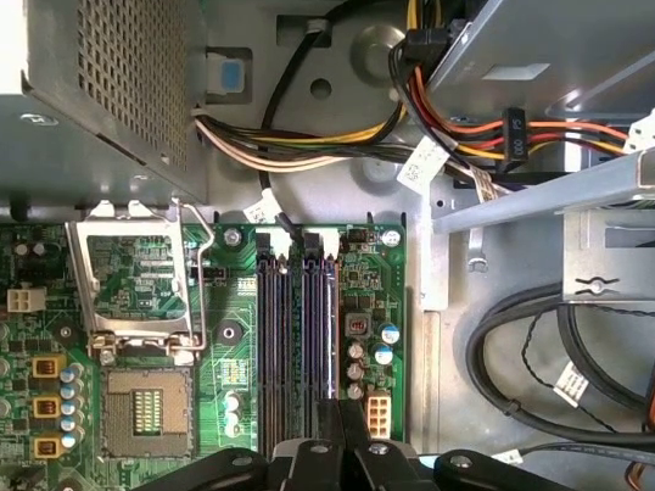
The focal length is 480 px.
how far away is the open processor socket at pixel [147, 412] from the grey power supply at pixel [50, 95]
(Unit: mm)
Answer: 169 mm
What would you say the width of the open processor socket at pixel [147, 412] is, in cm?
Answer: 4.0 cm
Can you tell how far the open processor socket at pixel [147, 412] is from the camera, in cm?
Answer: 22.1 cm
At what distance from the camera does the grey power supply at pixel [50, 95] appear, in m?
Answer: 0.082 m
